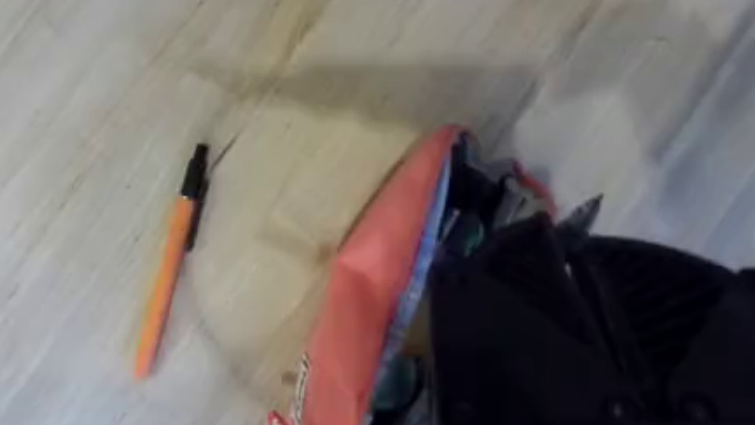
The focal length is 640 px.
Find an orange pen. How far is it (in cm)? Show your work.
Location: (170, 259)
Edge pixels: (141, 377), (205, 144)
Span in pixels = √((205 − 141)² + (377 − 144)²) = 242 px
Real span ≈ 14.4 cm
Depth = focal length × real span / span in pixels = 640 × 14.4 / 242 = 38.1 cm
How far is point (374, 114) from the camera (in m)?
0.39
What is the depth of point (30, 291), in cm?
37.9
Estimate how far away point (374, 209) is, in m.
0.34
